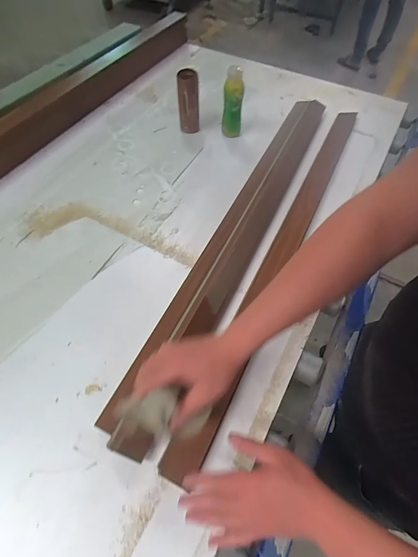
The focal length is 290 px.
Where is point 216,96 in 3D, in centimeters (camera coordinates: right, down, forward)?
(3.0, -71.3, 115.3)

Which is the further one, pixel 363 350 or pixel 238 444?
pixel 363 350

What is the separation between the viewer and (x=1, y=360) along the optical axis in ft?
1.807

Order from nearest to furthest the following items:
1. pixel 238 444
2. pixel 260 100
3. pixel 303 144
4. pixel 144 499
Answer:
pixel 238 444 < pixel 144 499 < pixel 303 144 < pixel 260 100

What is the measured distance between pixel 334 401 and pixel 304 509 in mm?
243

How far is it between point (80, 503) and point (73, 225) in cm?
55.3

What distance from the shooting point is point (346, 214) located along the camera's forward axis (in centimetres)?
33.8

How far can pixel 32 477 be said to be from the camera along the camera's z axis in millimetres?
456

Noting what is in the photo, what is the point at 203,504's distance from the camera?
14.95 inches

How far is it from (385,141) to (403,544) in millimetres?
973

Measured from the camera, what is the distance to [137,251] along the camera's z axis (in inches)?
26.77

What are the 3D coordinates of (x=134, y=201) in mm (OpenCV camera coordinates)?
(-193, -200, 767)

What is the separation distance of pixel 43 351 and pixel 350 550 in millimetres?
545

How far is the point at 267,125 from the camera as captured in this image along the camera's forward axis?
93.4cm

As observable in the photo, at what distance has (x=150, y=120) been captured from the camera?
3.166 feet

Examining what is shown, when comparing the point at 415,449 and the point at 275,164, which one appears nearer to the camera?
the point at 415,449

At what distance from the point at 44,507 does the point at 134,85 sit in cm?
124.2

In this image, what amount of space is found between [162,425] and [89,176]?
74.1 centimetres

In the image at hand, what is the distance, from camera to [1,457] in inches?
18.51

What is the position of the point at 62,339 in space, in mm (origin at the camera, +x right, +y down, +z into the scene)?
(-284, 118, 571)

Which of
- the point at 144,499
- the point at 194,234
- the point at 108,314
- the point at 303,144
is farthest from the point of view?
the point at 303,144

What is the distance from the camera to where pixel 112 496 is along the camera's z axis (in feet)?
1.467

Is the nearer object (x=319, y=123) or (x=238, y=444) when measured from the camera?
(x=238, y=444)
